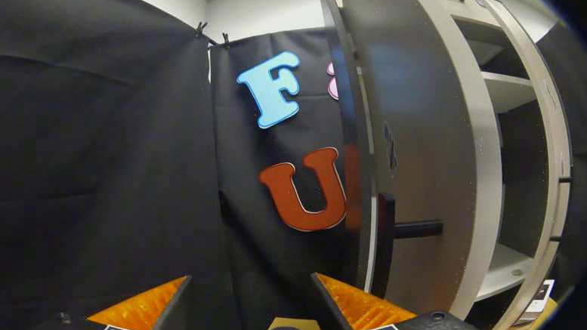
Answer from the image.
What's the camera's distance to point [263, 22]?
(A) 221 cm
(B) 54 cm
(C) 86 cm
(D) 138 cm
D
Which lies at a shorter distance from the camera: point [227, 259] or point [347, 316]?
(A) point [227, 259]
(B) point [347, 316]
B
Need the farther of point [136, 243] and point [353, 300] from the camera.
(A) point [353, 300]
(B) point [136, 243]
B
In this picture, how far from the camera is point [367, 298]?
(A) 11 cm
(B) 20 cm
A
How far away does point [123, 288] sit from the point where this was shot?
(A) 80 cm
(B) 48 cm
B
I need the actual distance from point [136, 243] to point [353, 300], not the on-screen one.
(A) 213 cm
(B) 100 cm
(C) 68 cm
(D) 146 cm
C
Please give distance of point [123, 288] from point [367, 298].
(A) 36 cm
(B) 71 cm
B
